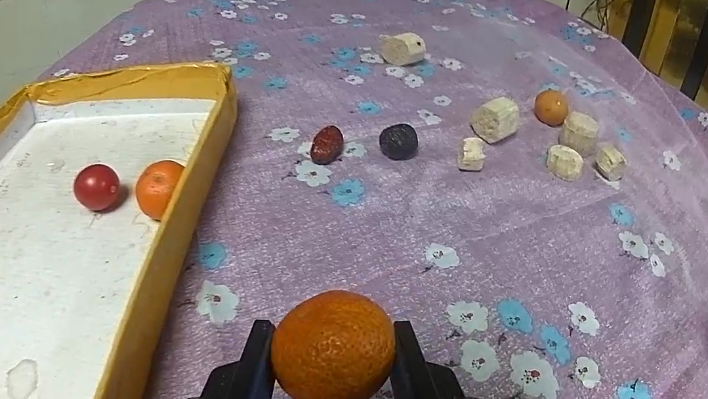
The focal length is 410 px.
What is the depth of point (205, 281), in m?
0.19
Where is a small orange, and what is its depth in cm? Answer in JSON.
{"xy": [159, 188], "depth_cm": 20.3}
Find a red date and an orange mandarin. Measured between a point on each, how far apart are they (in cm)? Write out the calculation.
Red date: at (327, 142), depth ≈ 25.4 cm
Orange mandarin: at (333, 349), depth ≈ 9.6 cm
Gap in the image plane ≈ 8.3 cm
Depth gap = 25.4 − 9.6 = 15.8 cm
Distance = √(gap in the image plane² + depth gap²) = √(8.3² + 15.8²) = 17.8 cm
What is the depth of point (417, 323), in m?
0.18
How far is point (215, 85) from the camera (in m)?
0.29
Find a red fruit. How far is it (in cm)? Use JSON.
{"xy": [96, 187], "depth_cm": 21.0}
